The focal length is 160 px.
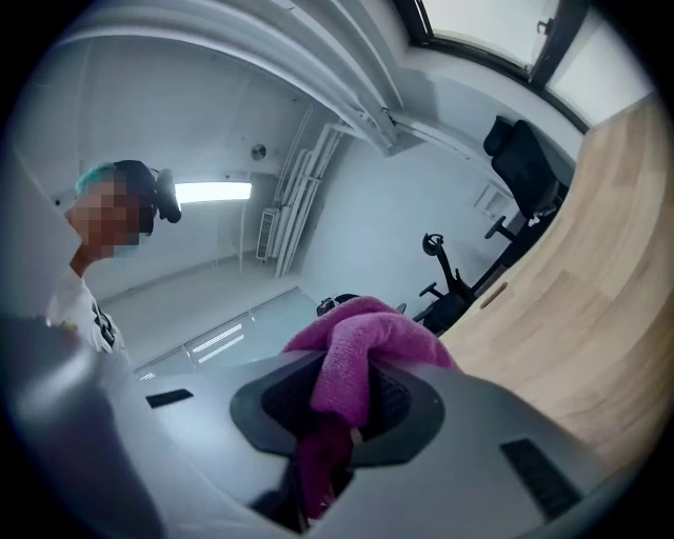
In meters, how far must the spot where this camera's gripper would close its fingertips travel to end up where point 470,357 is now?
0.436

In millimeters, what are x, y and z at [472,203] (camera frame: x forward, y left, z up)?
(1419, -1502, 755)

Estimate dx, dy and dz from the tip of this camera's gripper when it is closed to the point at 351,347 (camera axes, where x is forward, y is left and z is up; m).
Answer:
(-0.024, -0.013, 0.010)

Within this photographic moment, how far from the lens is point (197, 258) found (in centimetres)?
206.1

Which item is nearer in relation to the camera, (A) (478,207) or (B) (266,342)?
(A) (478,207)

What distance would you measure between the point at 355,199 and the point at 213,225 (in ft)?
7.237

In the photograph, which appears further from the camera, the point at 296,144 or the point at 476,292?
the point at 296,144

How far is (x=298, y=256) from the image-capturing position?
324.0cm

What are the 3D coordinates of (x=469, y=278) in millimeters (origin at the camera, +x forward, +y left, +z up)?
(1655, -1602, -106)

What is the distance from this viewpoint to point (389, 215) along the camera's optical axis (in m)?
2.020

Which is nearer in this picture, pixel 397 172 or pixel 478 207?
pixel 478 207

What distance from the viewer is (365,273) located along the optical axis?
7.966ft

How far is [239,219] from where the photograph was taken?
2.302 metres

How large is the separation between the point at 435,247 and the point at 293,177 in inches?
82.60

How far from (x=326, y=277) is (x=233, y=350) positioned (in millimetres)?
1913

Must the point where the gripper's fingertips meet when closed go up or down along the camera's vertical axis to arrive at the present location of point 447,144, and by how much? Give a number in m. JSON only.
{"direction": "up", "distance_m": 1.263}

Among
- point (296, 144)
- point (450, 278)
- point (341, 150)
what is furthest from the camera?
point (341, 150)

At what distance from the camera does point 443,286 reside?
1.850 m

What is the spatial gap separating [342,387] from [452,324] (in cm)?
146.5

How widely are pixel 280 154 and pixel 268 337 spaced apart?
273.7 centimetres

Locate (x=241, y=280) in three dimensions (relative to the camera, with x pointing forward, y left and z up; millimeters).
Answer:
(2620, 1792, -193)

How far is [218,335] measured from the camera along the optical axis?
6.104 feet

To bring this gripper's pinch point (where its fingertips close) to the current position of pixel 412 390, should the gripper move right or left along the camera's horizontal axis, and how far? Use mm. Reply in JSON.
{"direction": "right", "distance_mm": 42}

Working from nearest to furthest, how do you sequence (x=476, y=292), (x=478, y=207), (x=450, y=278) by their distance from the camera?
(x=450, y=278)
(x=478, y=207)
(x=476, y=292)

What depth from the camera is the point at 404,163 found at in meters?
1.707

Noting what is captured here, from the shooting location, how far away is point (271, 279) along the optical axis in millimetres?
2934

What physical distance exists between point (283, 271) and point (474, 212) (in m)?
3.153
